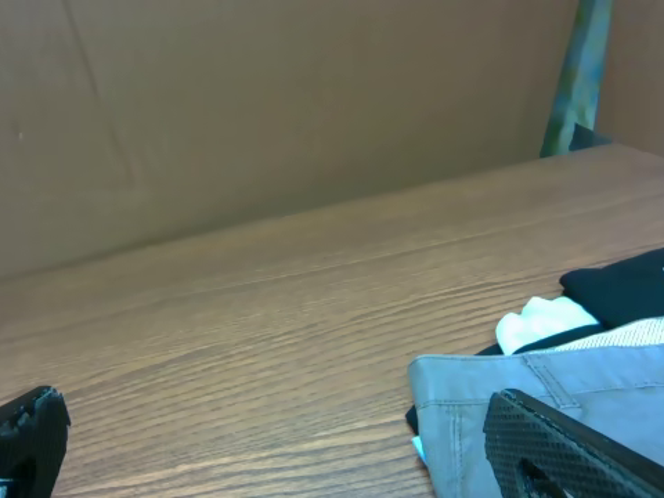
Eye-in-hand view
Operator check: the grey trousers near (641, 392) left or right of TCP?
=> I'd say right.
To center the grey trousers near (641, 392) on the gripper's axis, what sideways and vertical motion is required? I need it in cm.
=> Move 20.7 centimeters right and 10.9 centimeters down.
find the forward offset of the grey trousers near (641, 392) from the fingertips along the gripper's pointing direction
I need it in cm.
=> 12.5 centimeters forward.
